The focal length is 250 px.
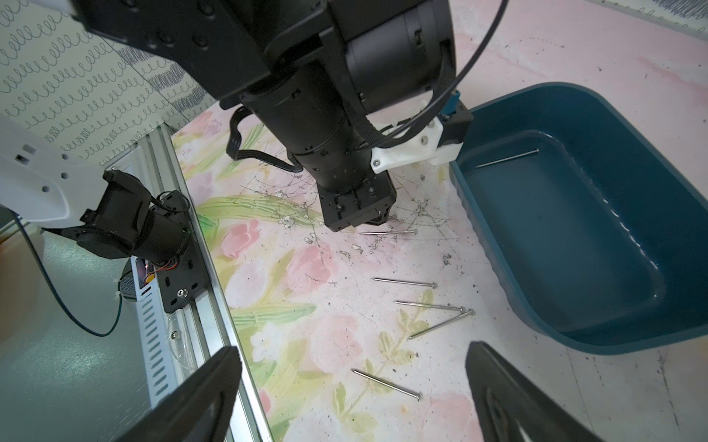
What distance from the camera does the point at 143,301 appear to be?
379mm

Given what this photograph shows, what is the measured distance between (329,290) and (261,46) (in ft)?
0.848

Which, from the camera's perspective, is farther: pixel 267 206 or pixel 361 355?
pixel 267 206

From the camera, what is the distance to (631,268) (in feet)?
0.821

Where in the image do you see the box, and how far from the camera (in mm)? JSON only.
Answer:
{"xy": [574, 249], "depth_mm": 270}

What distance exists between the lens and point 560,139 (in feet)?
1.025

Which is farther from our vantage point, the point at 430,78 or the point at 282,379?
the point at 282,379

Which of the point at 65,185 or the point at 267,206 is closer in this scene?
the point at 65,185

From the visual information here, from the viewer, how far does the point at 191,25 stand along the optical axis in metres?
0.107

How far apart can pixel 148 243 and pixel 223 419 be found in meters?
0.350

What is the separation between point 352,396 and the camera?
0.266 metres

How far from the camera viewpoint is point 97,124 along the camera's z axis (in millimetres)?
497

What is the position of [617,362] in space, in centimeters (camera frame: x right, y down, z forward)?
(24.5, 12.6, 22.7)

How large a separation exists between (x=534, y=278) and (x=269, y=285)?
321 mm

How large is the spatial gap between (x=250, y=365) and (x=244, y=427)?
0.057m

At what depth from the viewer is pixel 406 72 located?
0.141m

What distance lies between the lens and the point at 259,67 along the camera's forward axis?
12.5cm

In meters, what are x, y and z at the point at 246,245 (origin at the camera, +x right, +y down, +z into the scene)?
(-0.158, 0.042, 0.378)
